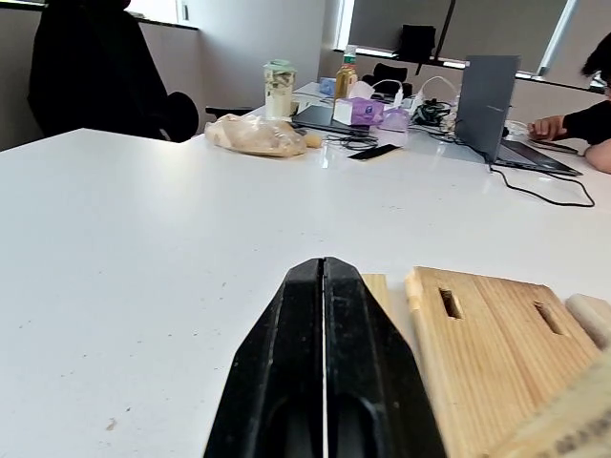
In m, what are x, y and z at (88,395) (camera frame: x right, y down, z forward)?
(-0.138, 0.090, 0.176)

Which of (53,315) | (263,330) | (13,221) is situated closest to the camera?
(263,330)

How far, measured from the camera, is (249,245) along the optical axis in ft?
1.072

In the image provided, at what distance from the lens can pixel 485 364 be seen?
7.92 inches

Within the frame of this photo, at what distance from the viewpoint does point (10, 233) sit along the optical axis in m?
0.293

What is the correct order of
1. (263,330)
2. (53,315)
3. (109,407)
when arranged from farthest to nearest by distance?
(53,315)
(109,407)
(263,330)

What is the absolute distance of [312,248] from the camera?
33.9 cm

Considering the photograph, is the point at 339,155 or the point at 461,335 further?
the point at 339,155

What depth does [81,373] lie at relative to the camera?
18.6 cm

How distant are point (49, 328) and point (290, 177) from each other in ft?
1.277

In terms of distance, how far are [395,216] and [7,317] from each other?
43.0cm

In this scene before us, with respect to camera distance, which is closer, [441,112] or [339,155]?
[339,155]

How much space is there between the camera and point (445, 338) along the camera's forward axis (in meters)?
0.215

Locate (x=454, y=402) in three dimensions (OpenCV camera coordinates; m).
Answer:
(0.084, 0.093, 0.174)

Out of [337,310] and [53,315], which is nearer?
[337,310]

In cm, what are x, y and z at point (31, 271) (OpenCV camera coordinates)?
(-25.0, 2.1, 25.4)

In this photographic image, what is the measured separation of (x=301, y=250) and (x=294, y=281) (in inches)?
9.99

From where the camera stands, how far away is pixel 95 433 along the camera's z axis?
15.9 centimetres

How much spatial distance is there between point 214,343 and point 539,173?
2.846ft

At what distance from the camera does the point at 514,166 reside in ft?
2.457

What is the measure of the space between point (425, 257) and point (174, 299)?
0.908 ft

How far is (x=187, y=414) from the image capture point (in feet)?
0.570

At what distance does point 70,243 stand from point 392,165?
1.926 feet
